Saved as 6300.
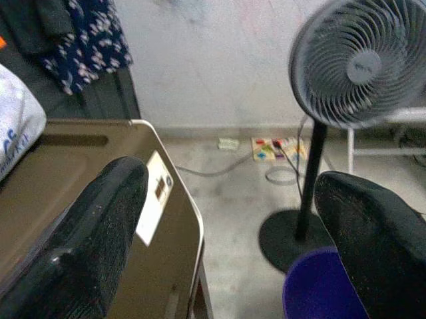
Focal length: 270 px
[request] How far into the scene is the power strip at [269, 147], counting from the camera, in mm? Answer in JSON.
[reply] {"value_mm": 1462}
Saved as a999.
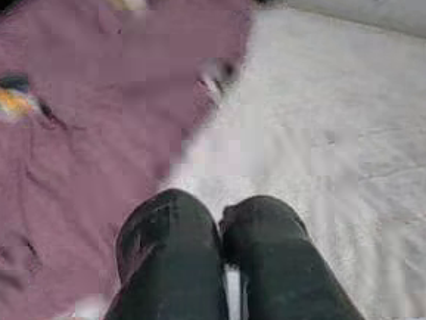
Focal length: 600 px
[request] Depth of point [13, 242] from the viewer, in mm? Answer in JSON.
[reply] {"value_mm": 538}
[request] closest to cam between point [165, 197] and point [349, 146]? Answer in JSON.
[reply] {"value": "point [165, 197]"}
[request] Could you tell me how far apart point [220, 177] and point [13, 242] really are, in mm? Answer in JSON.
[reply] {"value_mm": 273}
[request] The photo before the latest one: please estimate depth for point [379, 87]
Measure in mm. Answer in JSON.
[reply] {"value_mm": 552}
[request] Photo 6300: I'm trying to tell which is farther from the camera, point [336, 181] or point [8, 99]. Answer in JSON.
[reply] {"value": "point [8, 99]"}
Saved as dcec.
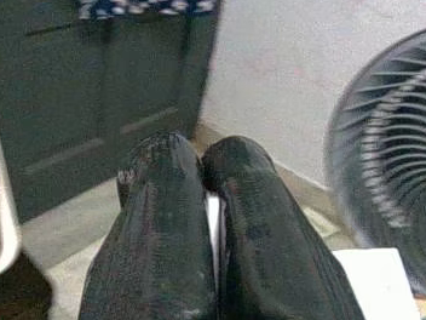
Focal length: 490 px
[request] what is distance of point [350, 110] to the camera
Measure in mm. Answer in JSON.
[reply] {"value_mm": 499}
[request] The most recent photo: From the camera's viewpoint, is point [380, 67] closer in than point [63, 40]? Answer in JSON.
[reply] {"value": true}
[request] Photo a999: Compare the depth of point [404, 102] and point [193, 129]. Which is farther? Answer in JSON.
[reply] {"value": "point [404, 102]"}
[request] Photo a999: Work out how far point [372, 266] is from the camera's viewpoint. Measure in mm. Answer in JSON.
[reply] {"value_mm": 638}
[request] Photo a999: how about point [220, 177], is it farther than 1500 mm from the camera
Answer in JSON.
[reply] {"value": false}
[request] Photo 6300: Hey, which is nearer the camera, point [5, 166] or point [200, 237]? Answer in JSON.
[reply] {"value": "point [5, 166]"}
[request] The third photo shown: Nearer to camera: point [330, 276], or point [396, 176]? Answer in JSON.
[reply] {"value": "point [330, 276]"}
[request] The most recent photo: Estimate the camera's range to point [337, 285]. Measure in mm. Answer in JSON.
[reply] {"value_mm": 64}
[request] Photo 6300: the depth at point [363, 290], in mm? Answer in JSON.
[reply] {"value_mm": 74}
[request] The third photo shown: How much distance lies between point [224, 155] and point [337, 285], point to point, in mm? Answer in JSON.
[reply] {"value_mm": 33}
